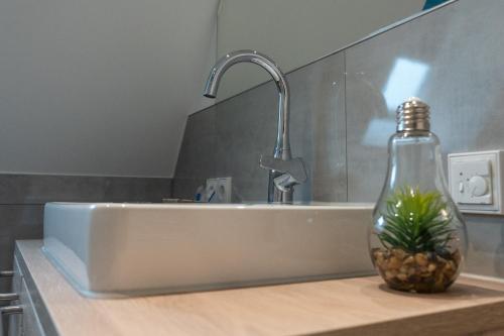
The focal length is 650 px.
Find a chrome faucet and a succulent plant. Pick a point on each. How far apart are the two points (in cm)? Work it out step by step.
Chrome faucet: at (282, 153), depth ≈ 100.8 cm
Succulent plant: at (416, 222), depth ≈ 68.1 cm
Offset in the image plane ≈ 14.8 cm
Depth offset = 100.8 - 68.1 = 32.7 cm
Straight-line distance = √(offset in the image plane² + depth offset²) = √(14.8² + 32.7²) = 35.9 cm
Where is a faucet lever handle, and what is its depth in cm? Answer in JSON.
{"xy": [286, 169], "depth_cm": 100.1}
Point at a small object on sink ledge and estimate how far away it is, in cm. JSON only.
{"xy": [415, 211], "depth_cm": 68.6}
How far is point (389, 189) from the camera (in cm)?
72.6
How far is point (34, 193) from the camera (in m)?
1.49
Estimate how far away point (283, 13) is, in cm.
121.5
